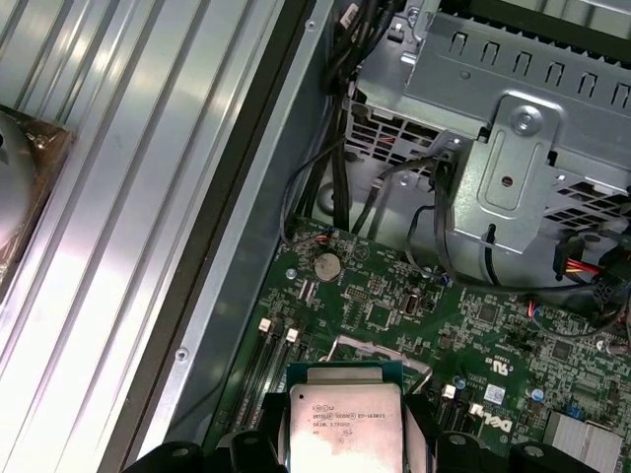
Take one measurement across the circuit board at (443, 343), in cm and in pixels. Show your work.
Actual size ≈ 26.3 cm
Edge pixels: (246, 332), (609, 354)
Apparent size = √((609 − 246)² + (354 − 332)²) = 364 px
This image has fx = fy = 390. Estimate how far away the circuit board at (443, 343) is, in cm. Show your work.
Depth = focal length × actual size / apparent size = 390 × 26.3 / 364 = 28.2 cm
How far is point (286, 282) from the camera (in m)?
0.293
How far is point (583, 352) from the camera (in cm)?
28.0
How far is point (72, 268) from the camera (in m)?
0.313
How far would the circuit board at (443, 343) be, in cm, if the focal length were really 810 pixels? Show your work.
Depth = focal length × actual size / apparent size = 810 × 26.3 / 364 = 58.5 cm
